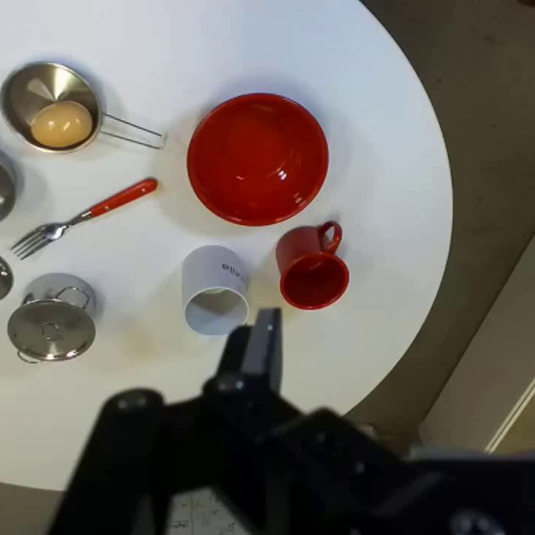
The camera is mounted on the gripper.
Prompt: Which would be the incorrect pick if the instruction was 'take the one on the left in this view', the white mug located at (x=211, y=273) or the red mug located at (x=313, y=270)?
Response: The red mug.

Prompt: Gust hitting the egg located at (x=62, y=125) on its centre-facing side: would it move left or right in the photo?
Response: Left.

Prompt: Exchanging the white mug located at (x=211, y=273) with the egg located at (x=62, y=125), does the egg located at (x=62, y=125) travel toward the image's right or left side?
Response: Right.

